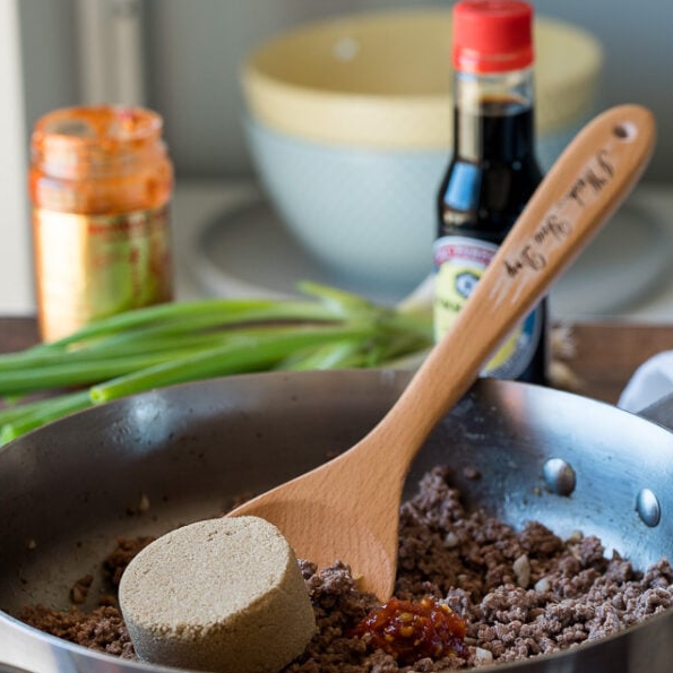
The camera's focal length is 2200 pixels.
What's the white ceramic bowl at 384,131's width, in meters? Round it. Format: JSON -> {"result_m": 0.22}
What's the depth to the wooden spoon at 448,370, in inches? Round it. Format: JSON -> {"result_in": 35}
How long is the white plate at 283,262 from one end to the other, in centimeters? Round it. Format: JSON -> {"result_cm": 31}
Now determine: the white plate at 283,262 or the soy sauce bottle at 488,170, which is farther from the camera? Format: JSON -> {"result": "white plate"}
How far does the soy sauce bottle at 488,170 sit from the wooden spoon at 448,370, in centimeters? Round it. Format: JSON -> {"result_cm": 13}
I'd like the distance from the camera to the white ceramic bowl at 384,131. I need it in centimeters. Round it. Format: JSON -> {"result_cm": 131}
